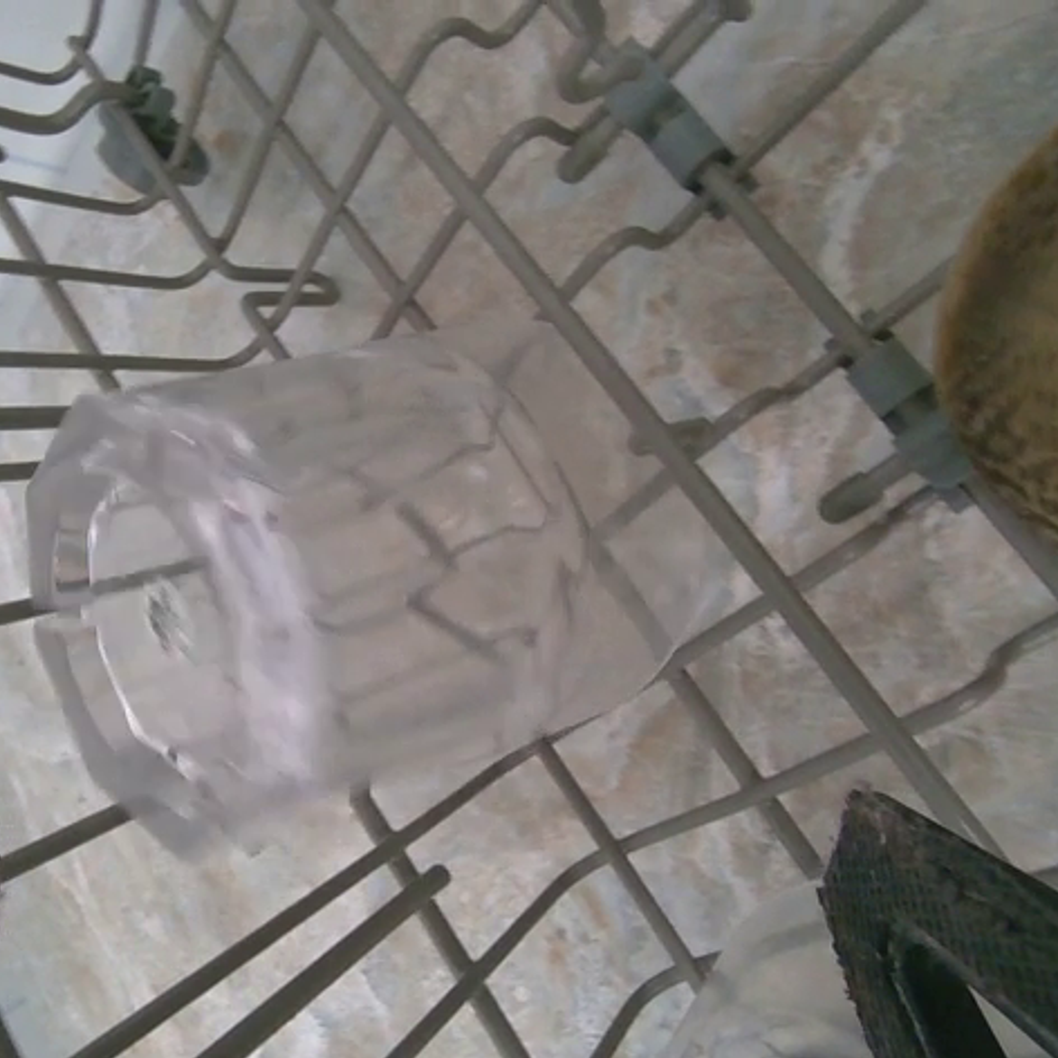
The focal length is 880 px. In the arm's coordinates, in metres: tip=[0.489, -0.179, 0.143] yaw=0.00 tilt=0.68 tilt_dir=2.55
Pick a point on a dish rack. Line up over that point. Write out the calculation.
Dish rack: at (158, 146)
Where the gripper would land: (725, 628)
Offset right in the image: about -0.164 m
Offset up in the image: about 0.132 m
Image right, in the arm's axes = (cos(yaw), sin(yaw)) = (cos(0.00), sin(0.00)) = (1.000, 0.000)
Image up, in the arm's axes = (-sin(yaw), cos(yaw)) = (0.000, 1.000)
Move = offset right * image right + offset up * image up = -0.164 * (1.000, 0.000) + 0.132 * (0.000, 1.000) = (-0.164, 0.132) m
Target = tip + move = (0.489, -0.179) + (-0.164, 0.132) = (0.325, -0.047) m
Length of the move = sqrt((-0.164)^2 + 0.132^2) = 0.211 m
Lined up to begin with (within 0.02 m)? 0.211 >= 0.02, so no
